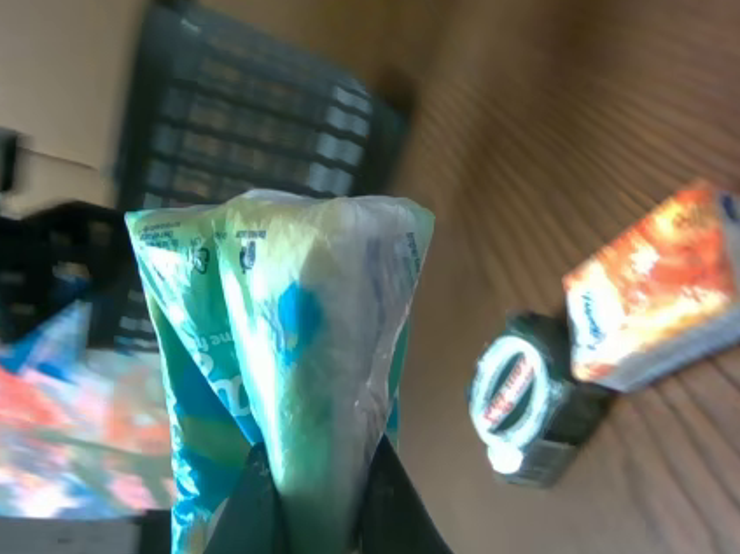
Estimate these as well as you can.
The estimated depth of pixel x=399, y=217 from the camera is 3 inches.
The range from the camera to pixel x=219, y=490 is 4 inches.
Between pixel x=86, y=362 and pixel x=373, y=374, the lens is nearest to pixel x=373, y=374.
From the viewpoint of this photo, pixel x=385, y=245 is 3 inches away.
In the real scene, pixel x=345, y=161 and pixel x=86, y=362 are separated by 32 inches, point to point.
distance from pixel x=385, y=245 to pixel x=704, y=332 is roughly 6 inches
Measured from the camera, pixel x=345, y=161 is 23 inches away.
